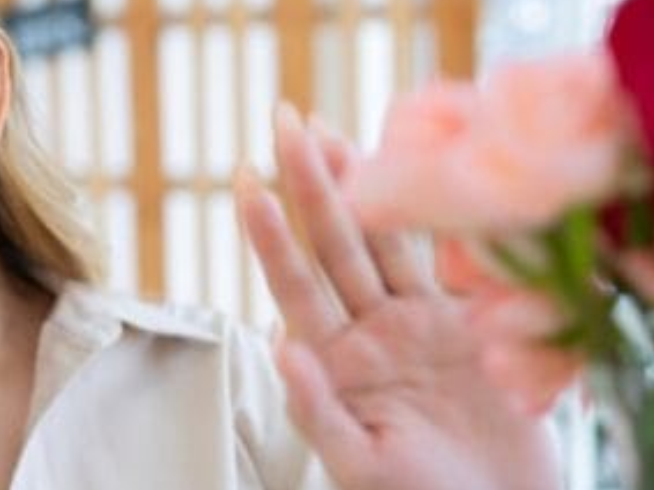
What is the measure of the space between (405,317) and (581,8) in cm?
160

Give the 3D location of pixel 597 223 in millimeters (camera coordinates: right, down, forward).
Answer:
(82, -7, 495)

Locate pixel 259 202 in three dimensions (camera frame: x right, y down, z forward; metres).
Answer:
(-0.03, -0.02, 0.71)

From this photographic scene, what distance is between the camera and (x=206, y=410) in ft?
4.02

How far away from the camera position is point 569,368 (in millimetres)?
511

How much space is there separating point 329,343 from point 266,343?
24.7 inches

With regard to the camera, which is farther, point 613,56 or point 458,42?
point 458,42

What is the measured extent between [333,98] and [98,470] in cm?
211

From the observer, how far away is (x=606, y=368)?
1.64ft

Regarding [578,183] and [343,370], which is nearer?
[578,183]

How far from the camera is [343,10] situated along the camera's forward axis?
296 cm

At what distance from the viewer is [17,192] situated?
4.20ft

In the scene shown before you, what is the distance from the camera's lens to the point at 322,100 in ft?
10.5

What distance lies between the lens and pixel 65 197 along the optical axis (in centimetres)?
132

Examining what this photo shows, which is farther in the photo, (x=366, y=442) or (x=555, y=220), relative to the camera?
(x=366, y=442)

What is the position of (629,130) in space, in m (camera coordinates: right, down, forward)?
(0.09, -0.03, 0.47)

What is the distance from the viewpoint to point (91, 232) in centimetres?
134

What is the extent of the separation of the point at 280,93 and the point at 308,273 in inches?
88.4

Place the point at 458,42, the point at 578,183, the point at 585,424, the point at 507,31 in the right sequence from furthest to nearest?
the point at 507,31, the point at 458,42, the point at 585,424, the point at 578,183

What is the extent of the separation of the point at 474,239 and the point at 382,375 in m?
0.21

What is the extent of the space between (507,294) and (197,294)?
2723 millimetres

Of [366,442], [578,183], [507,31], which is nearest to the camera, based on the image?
[578,183]

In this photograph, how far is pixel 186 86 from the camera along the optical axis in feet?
12.2
